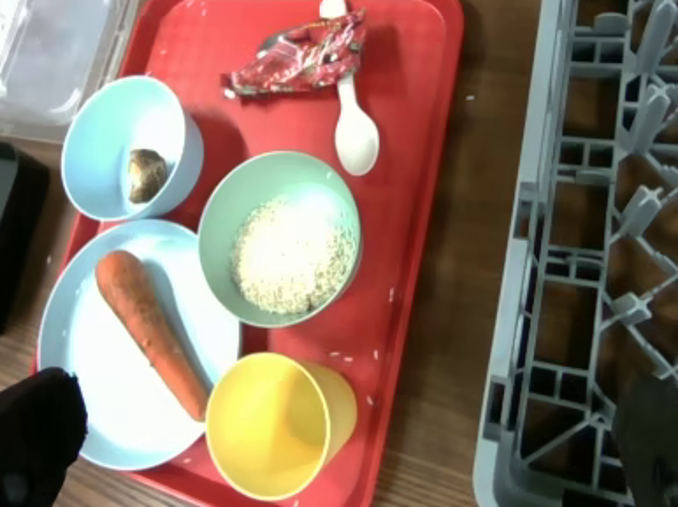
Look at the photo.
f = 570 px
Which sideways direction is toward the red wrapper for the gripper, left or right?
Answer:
left
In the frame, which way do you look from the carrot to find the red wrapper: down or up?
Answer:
up
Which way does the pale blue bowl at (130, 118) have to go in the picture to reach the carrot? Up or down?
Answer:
down
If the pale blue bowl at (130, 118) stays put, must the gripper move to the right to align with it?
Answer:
no
